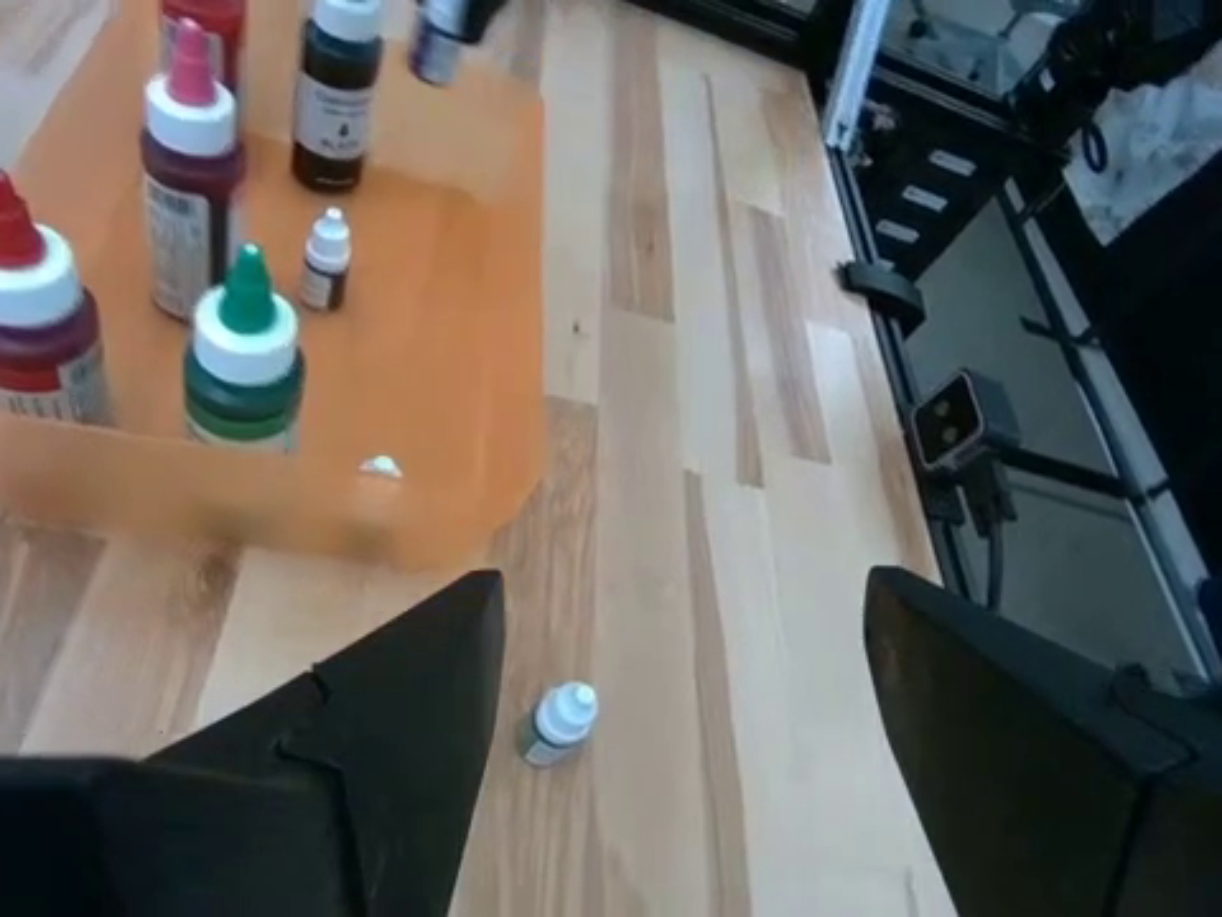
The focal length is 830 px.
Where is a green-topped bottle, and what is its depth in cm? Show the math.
Position in the image: (245, 360)
Edges: (189, 347), (296, 347)
Size in the image = 296 - 189 = 107 px
Actual size ~ 2.9 cm
Depth = focal length * actual size / size in the image = 830 * 2.9 / 107 = 22.5 cm
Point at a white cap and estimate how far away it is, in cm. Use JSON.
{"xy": [19, 296], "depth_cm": 21.4}
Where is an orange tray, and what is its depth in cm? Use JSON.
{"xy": [426, 352], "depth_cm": 38.1}
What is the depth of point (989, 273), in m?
2.575
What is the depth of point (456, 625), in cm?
8.7
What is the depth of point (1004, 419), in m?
0.428
